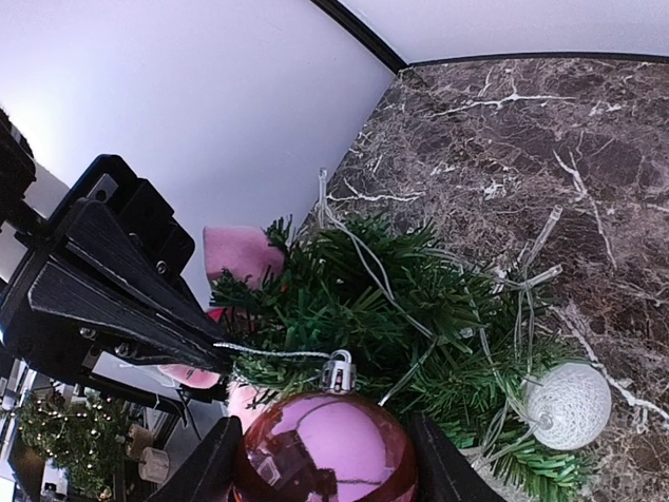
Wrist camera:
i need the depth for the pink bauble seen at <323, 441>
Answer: 72 millimeters
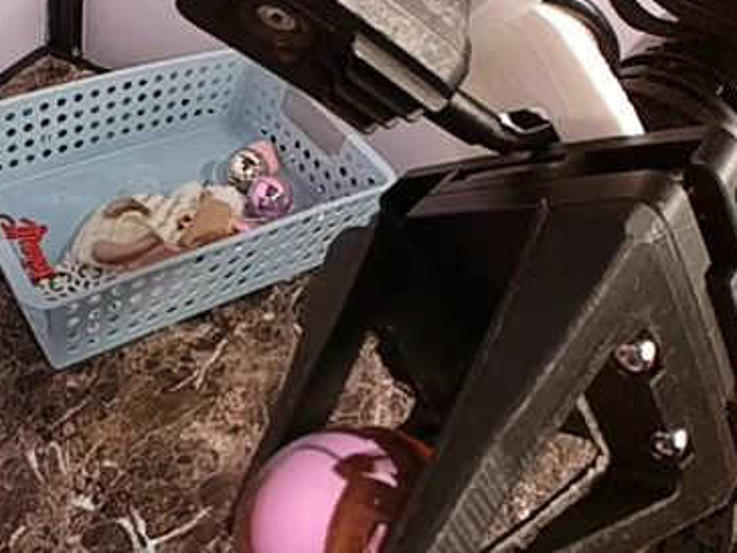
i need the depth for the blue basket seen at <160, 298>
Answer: 440 millimeters
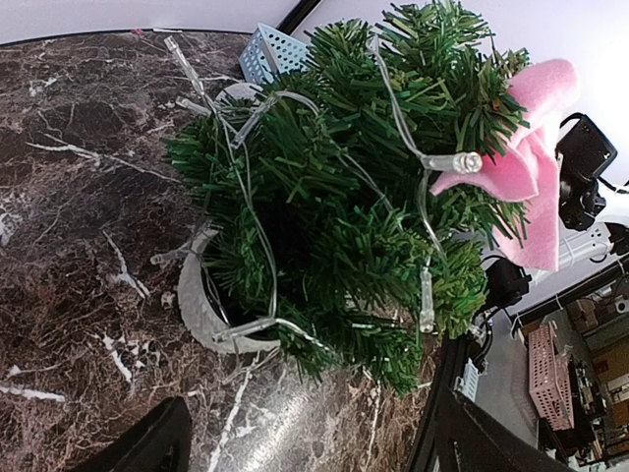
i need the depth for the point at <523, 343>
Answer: 823 millimeters
